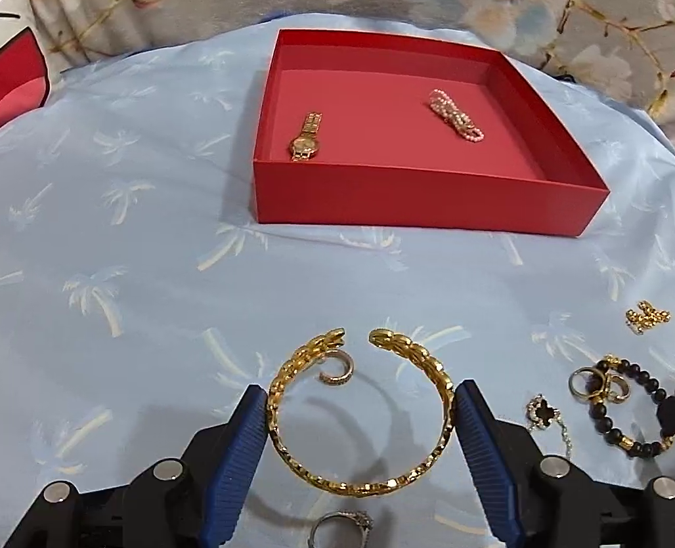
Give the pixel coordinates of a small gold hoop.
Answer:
(337, 372)

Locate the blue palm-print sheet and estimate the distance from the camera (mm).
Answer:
(96,266), 208 mm

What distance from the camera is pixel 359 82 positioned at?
381 mm

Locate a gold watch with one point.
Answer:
(307, 138)

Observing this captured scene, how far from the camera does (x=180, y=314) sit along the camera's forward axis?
7.57 inches

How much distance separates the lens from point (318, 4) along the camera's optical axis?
42.7 cm

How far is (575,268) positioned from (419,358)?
18.5 centimetres

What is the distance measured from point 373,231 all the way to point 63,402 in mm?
201

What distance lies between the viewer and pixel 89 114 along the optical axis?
1.056 ft

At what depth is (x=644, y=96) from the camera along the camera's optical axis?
46.9 centimetres

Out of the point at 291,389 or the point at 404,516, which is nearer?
the point at 404,516

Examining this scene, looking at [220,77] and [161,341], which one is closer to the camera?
[161,341]

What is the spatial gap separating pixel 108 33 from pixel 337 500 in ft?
1.914

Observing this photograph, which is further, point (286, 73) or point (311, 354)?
point (286, 73)

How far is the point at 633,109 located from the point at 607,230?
1.136ft

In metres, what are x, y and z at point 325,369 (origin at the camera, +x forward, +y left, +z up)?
(0.179, 0.006, -0.043)

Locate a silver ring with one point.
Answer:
[342,536]

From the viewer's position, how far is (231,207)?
25.6 cm

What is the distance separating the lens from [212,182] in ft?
0.904

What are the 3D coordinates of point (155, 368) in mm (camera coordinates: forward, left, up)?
(169, 84, -43)

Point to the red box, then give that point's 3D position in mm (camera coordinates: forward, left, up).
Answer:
(424, 187), at (231, -51, 51)

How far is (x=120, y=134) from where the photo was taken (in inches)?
12.10

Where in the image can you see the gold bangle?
(362, 417)
